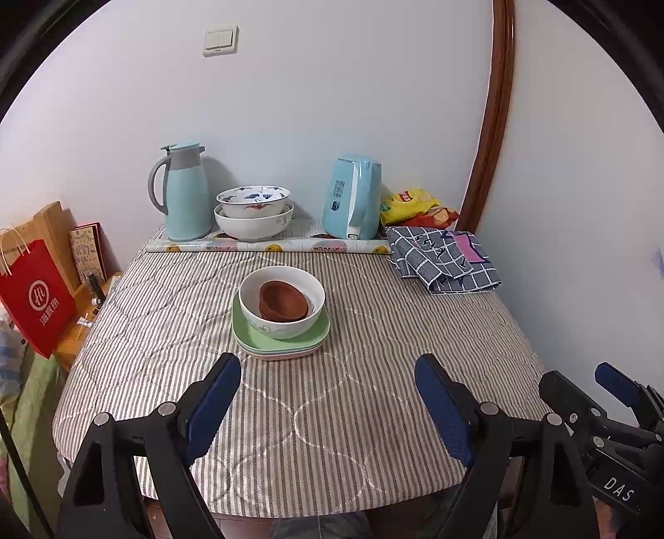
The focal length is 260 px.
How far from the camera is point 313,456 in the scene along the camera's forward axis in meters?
0.253

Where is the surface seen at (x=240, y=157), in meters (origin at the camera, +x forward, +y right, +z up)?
(0.589, -0.234, 0.353)

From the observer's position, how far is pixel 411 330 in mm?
427

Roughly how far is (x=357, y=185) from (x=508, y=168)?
51.1cm

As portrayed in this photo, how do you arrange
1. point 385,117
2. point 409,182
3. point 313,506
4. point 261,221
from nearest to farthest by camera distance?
point 313,506 < point 261,221 < point 385,117 < point 409,182

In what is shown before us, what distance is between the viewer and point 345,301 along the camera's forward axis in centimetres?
46.7

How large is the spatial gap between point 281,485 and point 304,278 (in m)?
0.293

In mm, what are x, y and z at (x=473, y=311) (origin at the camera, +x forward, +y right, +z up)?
(483, 313, -49)

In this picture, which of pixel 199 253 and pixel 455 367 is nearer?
pixel 455 367

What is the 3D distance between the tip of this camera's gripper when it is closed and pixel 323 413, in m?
0.208

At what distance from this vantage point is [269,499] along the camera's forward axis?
203mm

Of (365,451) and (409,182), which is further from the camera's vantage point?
(409,182)

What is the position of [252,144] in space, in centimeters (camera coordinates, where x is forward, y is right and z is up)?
(57.4, -19.9, 38.0)

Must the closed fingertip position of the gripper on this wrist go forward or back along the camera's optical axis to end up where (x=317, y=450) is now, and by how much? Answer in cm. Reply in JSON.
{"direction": "forward", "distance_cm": 12.9}

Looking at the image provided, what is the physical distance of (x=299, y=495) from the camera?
21.3 cm

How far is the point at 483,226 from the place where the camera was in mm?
722

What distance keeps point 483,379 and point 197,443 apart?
1.406 feet

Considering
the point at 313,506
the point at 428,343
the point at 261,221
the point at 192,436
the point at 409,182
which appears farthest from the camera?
the point at 409,182

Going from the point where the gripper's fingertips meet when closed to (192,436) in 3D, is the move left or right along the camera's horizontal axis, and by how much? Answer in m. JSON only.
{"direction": "left", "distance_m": 0.044}

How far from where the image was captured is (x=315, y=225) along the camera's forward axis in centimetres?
68.9

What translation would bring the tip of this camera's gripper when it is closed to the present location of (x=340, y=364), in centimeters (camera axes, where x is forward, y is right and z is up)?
(22.8, 1.8, -7.4)

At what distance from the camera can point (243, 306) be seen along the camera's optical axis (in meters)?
0.322

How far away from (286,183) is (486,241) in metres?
0.653

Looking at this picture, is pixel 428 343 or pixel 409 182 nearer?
pixel 428 343

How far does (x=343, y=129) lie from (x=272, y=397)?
0.638m

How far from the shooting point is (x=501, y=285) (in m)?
0.651

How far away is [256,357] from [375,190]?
18.19 inches
